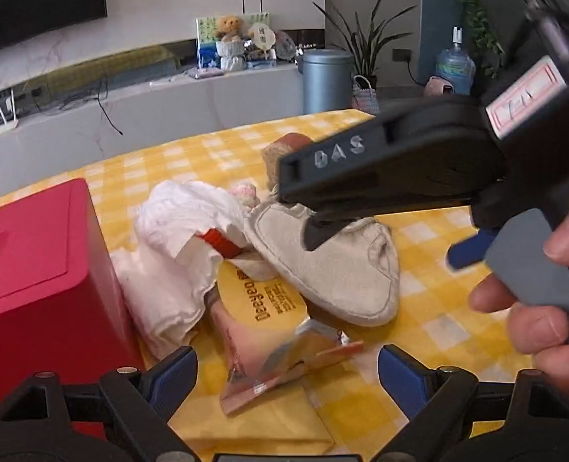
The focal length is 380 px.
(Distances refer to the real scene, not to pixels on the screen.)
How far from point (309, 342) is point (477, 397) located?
130 mm

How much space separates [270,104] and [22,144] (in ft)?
3.740

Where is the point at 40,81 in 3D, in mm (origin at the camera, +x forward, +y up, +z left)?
(1392, 722, 1130)

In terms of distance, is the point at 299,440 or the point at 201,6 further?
the point at 201,6

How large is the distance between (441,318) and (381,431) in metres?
0.103

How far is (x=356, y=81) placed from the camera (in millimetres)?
1760

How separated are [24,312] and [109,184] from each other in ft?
1.182

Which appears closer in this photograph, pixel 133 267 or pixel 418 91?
pixel 133 267

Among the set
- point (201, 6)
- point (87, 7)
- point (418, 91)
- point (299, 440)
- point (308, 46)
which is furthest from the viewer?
point (418, 91)

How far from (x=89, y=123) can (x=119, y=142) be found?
0.541 feet

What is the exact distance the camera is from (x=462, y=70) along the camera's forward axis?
2054 millimetres

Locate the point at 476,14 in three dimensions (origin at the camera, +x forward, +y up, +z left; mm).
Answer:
(2006, 1500, -1282)

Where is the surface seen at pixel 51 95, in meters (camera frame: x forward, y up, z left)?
(1.454, 0.663, 1.088)

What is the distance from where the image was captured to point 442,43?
7.155 feet

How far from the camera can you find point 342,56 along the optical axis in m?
1.517

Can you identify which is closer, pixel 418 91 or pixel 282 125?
pixel 282 125

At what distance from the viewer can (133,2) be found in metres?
1.405

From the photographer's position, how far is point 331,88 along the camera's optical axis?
5.164 ft

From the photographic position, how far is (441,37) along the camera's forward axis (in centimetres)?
214.7

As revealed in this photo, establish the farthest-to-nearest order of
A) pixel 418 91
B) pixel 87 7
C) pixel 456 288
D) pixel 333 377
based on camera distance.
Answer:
1. pixel 418 91
2. pixel 87 7
3. pixel 456 288
4. pixel 333 377

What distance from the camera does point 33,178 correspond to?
54.44 inches

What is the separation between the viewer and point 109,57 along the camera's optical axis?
1.501m

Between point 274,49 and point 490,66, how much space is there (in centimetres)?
153.8
